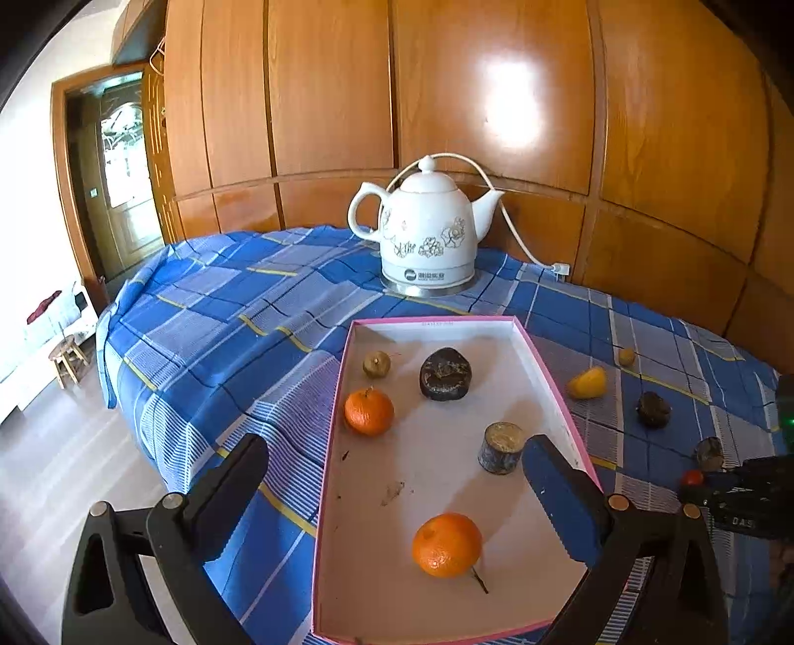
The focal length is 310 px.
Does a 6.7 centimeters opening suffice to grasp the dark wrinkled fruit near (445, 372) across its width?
Yes
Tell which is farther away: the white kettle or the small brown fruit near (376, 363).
Of the white kettle and the small brown fruit near (376, 363), the more distant from the viewpoint is the white kettle.
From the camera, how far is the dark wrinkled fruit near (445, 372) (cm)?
The distance from the camera to the dark wrinkled fruit near (445, 372) is 26 centimeters.
